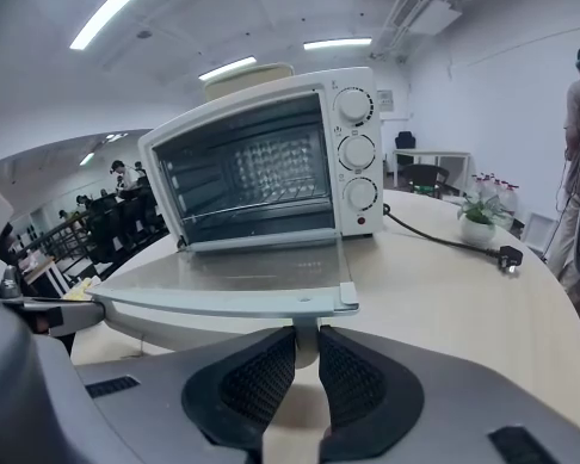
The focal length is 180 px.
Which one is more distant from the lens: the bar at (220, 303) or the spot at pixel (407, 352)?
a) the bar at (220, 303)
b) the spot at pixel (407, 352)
a
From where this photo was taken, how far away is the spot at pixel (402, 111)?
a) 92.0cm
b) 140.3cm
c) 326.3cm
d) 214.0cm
c
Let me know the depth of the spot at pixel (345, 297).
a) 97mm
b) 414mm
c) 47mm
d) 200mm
a
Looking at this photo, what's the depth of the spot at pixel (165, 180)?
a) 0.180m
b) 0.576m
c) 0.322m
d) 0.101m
c
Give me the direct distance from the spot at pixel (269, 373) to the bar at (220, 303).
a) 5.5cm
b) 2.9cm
a
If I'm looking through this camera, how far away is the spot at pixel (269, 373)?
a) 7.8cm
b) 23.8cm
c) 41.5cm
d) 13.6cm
a
